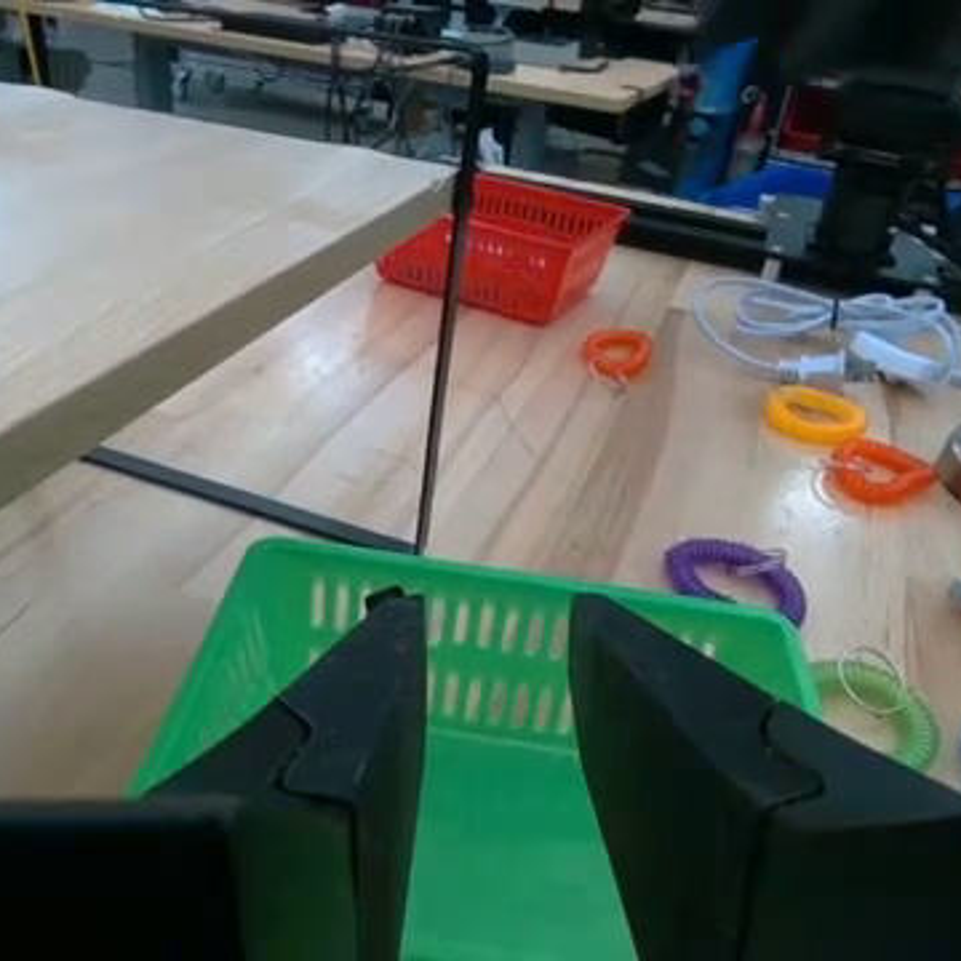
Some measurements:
Relative to the end effector, the green basket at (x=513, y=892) falls on the right.
Going by the hand-eye camera, the hand must shift toward the green basket down.
Moving straight along its axis, the tool tip reaches the level of the green basket after 8.3 centimeters.
